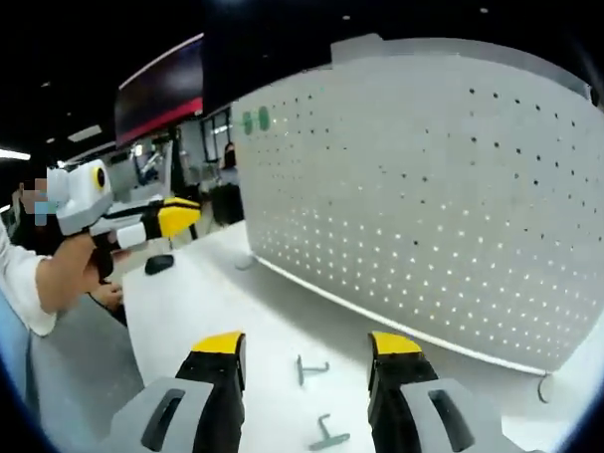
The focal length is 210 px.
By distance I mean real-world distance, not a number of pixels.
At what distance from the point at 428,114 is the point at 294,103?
7.38 inches

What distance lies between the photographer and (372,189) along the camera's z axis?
0.240 m

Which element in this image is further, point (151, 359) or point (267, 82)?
point (267, 82)

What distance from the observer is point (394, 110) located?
0.606ft

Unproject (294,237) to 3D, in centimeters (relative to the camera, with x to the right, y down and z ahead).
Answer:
(-1.4, 1.9, 37.4)

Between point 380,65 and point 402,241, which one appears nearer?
point 380,65

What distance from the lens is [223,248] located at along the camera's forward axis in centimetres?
57.1

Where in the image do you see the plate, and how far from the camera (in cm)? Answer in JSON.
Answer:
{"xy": [432, 189], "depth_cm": 18.9}

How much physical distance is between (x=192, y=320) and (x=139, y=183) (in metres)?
4.570

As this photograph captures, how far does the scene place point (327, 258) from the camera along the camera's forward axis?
332 mm

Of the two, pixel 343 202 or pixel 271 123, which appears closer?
pixel 343 202

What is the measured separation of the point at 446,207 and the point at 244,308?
1.143 feet

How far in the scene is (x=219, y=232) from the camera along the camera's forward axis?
2.237ft

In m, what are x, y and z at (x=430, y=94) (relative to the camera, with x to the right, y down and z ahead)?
(0.127, -0.135, 0.151)

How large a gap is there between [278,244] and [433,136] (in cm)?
33.2

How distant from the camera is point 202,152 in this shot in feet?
15.170

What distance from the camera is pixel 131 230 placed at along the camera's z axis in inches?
6.23

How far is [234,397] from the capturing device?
60 mm
